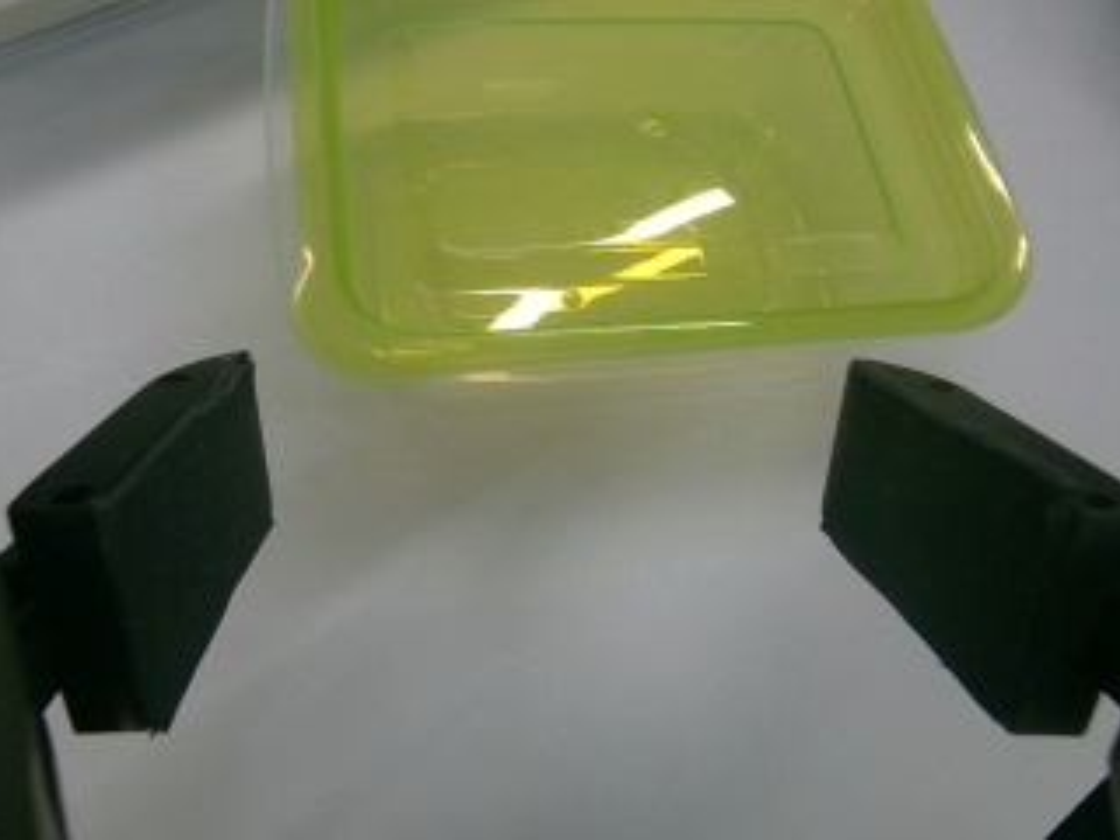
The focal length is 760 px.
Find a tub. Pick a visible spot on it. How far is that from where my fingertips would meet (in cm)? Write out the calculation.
Where the fingertips would meet: pixel (566, 463), depth ≈ 11.2 cm
Tub: pixel (649, 173), depth ≈ 21.7 cm
Forward = object depth − fingertip depth = 21.7 − 11.2 = 10.5 cm
Right of the fingertips ≈ 3.4 cm
Down from the fingertips ≈ -7.7 cm
Straight-line distance = √(forward² + right² + down²) = √(10.5² + 3.4² + (-7.7)²) = 13.5 cm
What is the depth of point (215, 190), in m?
0.20
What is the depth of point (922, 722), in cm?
17.2
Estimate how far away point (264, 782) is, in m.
0.15
